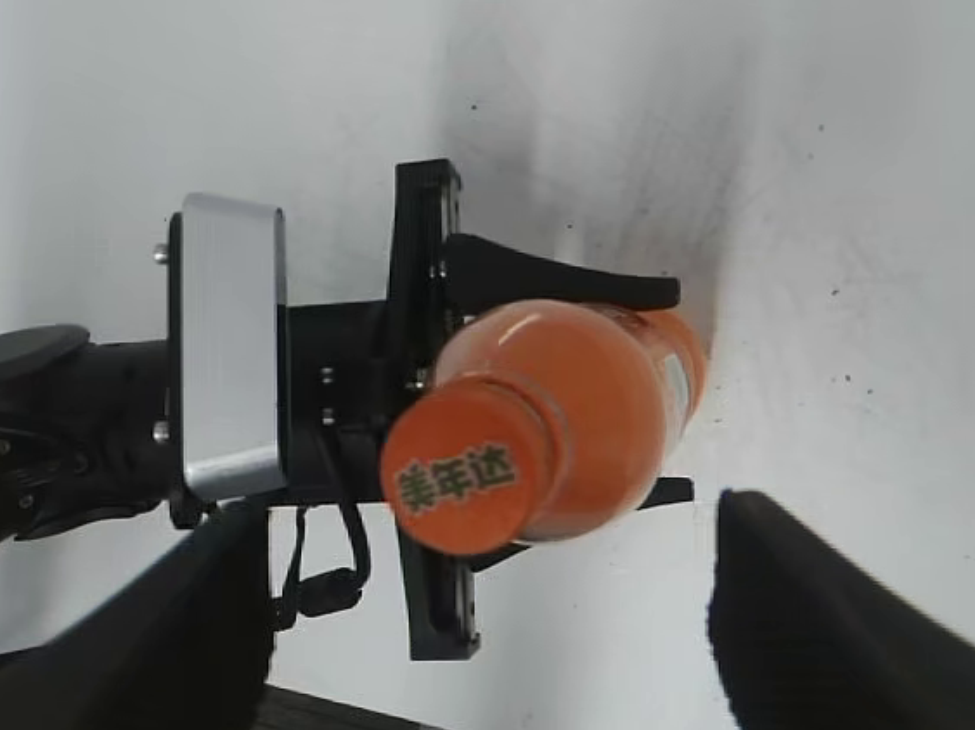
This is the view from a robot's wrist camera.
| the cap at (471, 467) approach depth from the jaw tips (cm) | 2.9 |
